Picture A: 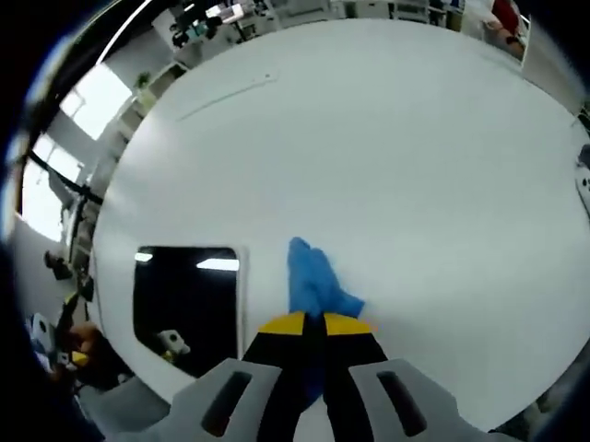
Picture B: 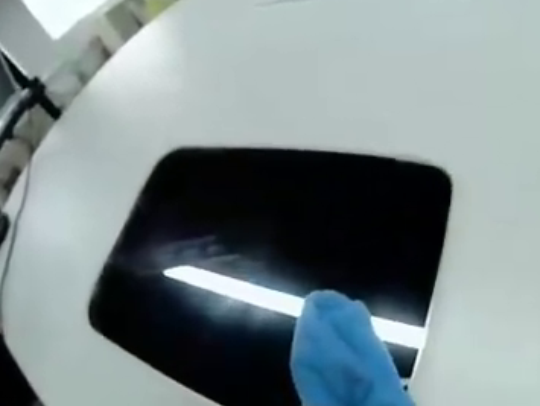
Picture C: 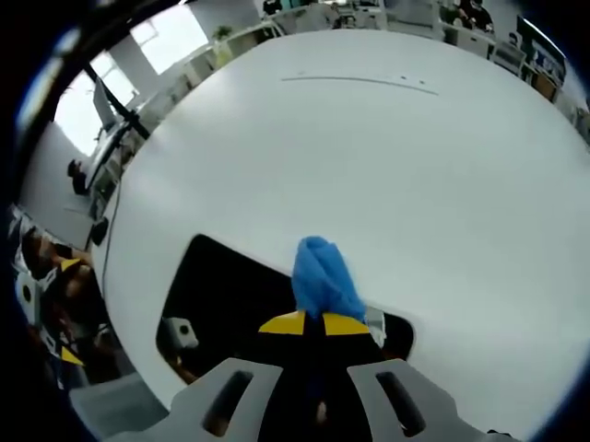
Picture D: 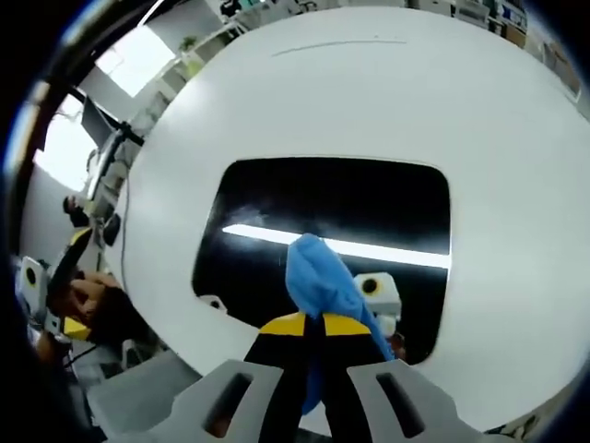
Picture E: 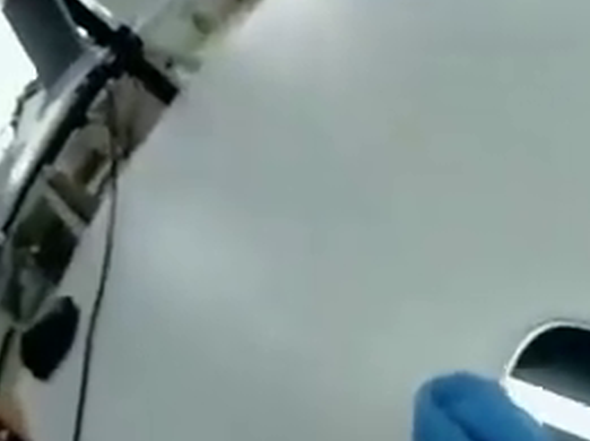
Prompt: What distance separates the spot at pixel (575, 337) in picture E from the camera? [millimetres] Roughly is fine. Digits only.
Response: 125

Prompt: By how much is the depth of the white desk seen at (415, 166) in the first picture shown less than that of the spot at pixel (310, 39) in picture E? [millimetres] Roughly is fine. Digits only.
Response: 250

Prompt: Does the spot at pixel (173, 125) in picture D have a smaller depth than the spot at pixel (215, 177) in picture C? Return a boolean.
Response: false

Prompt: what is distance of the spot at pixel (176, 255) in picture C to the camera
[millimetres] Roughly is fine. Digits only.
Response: 195

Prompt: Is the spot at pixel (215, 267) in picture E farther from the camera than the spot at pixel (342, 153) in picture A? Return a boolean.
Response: true

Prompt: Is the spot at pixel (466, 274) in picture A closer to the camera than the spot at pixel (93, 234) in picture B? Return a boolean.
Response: true

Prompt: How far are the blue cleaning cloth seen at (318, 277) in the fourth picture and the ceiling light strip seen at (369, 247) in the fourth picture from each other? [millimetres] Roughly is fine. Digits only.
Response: 46

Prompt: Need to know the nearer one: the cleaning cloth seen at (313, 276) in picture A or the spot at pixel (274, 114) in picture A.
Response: cleaning cloth seen at (313, 276) in picture A

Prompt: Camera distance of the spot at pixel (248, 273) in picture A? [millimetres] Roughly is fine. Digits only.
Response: 177

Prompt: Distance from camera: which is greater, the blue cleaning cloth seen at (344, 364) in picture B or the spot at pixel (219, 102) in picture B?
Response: spot at pixel (219, 102) in picture B

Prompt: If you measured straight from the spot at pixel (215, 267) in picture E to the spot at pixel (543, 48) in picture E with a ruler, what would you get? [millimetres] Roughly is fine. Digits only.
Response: 224

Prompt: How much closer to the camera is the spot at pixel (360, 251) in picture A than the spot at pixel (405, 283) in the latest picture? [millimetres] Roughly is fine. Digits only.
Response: 29

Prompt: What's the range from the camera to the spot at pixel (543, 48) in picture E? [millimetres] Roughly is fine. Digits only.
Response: 223

